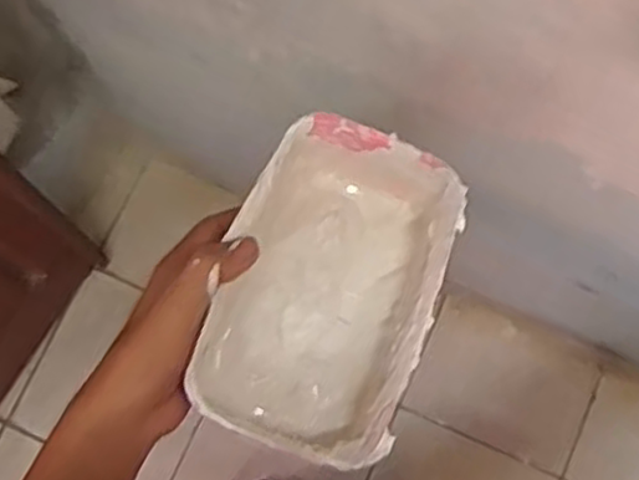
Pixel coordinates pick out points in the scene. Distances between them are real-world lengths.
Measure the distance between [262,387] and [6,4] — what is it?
81.3cm

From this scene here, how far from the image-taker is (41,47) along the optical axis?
4.163ft

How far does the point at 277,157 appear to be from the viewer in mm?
497

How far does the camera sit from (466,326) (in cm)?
145.4

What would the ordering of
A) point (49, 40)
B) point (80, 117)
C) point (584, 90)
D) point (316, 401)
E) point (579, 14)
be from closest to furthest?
point (316, 401), point (579, 14), point (584, 90), point (49, 40), point (80, 117)

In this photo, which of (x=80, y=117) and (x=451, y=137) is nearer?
(x=451, y=137)

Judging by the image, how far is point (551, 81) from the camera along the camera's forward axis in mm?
741

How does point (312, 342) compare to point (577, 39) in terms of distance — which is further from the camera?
point (577, 39)

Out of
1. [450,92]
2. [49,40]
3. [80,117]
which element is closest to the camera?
[450,92]

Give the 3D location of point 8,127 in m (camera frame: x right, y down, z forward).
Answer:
(-0.442, -0.160, 1.276)

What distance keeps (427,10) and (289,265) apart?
1.019ft

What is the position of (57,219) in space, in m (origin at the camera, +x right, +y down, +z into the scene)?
(-0.360, -0.028, 1.234)

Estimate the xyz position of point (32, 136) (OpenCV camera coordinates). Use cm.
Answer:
(-43.6, -15.8, 136.5)

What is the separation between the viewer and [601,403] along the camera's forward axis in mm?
1447

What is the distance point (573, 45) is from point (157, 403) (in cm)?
43.2

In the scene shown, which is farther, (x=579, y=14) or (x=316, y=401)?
(x=579, y=14)

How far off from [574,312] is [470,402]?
23.0 centimetres

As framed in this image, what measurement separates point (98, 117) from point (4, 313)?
0.381 metres

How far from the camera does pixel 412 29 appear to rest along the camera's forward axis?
0.772 meters

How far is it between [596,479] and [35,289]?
934 millimetres

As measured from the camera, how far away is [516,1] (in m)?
0.675

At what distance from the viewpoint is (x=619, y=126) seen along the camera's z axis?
2.544 feet

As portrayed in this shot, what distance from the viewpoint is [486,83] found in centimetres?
78.7
